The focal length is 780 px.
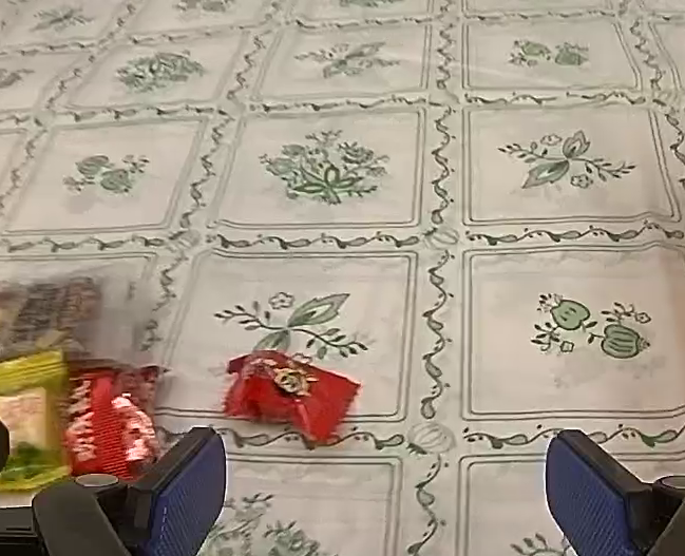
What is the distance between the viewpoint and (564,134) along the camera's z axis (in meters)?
0.320

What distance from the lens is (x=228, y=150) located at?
0.342 m

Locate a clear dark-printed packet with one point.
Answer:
[22,317]

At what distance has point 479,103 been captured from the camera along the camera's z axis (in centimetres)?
34.2

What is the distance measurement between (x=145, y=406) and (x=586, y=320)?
0.143 meters

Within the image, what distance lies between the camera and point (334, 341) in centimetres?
26.0

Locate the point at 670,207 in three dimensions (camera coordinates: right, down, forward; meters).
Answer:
(0.124, -0.027, 0.282)

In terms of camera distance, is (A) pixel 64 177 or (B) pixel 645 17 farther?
(B) pixel 645 17

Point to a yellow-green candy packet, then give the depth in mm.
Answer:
(25, 417), 231 mm

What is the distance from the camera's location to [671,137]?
12.17 inches

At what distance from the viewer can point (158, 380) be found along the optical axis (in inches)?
9.78

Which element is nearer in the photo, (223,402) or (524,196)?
(223,402)

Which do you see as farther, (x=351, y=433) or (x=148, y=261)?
(x=148, y=261)

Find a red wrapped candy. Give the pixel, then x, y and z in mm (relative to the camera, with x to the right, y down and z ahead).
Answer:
(107, 420), at (-70, 42, 225)

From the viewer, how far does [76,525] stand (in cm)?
8.3

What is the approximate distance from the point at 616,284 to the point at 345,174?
0.391 ft

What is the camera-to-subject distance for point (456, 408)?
233mm

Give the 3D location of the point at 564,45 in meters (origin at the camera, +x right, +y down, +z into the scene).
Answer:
(0.109, -0.115, 0.370)

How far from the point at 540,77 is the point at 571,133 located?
1.81 inches

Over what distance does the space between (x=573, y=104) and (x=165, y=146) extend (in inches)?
7.26
